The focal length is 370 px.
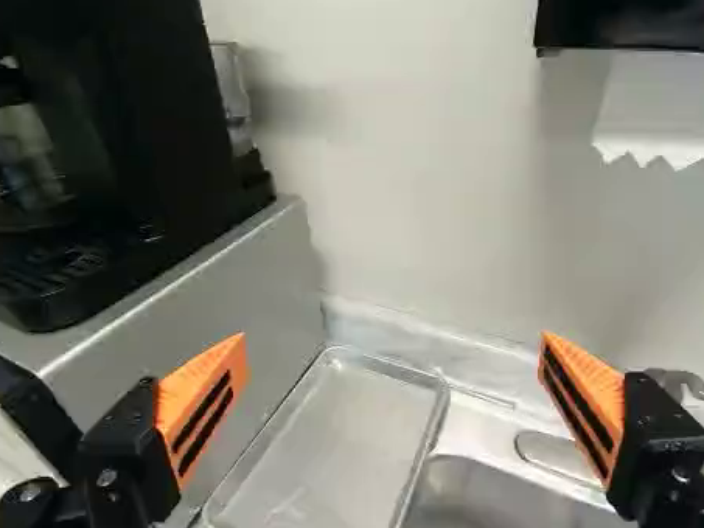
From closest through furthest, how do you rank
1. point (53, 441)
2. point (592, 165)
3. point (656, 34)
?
point (656, 34), point (53, 441), point (592, 165)

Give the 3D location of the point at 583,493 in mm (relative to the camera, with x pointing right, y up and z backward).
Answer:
(309, -307, -467)

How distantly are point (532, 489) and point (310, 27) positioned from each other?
2.272 feet

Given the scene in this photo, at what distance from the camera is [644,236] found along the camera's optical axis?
0.413 metres

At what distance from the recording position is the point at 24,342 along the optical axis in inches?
12.68

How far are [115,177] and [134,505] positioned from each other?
327 millimetres

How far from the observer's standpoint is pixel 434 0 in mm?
398

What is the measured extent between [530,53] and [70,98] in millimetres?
434

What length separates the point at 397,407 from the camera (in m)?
0.602

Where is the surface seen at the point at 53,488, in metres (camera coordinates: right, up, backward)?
(-0.085, -0.065, -0.115)

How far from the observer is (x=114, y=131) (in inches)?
13.29

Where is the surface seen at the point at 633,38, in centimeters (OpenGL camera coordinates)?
(14.9, 12.0, -17.8)

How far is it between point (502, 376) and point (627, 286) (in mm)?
235

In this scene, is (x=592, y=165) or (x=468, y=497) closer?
(x=592, y=165)

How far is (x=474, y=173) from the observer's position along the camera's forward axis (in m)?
0.473

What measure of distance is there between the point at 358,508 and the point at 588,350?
1.292ft

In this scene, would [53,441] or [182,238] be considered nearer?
[53,441]

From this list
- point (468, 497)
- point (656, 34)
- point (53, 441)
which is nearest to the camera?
point (656, 34)

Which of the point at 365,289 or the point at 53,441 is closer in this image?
the point at 53,441

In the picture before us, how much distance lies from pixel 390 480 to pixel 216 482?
22.8 centimetres

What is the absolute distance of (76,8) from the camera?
28.7 centimetres

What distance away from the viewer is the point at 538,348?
0.559 meters

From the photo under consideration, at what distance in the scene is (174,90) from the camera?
1.198ft
